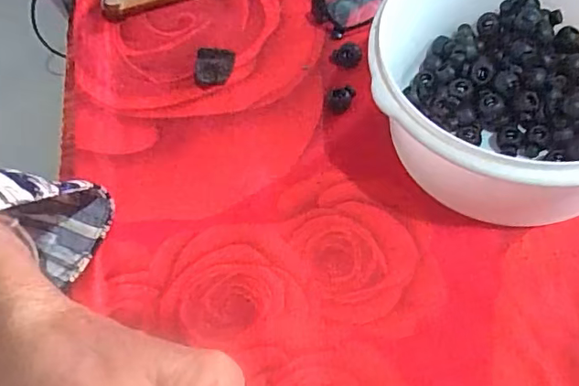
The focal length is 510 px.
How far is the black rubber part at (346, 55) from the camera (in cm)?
34.9
